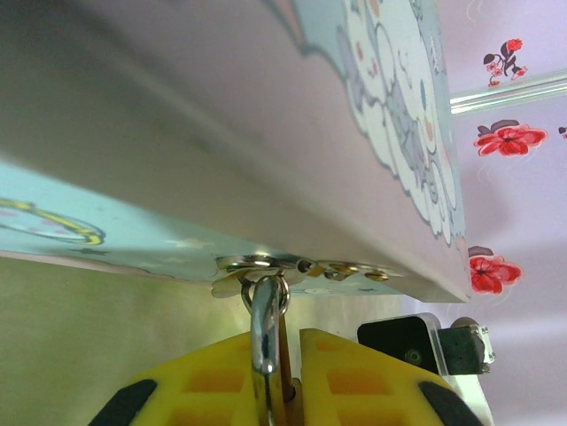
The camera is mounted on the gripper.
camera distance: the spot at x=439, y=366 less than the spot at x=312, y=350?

no

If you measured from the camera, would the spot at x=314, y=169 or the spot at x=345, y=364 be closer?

the spot at x=314, y=169

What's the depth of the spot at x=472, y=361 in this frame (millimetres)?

177 millimeters

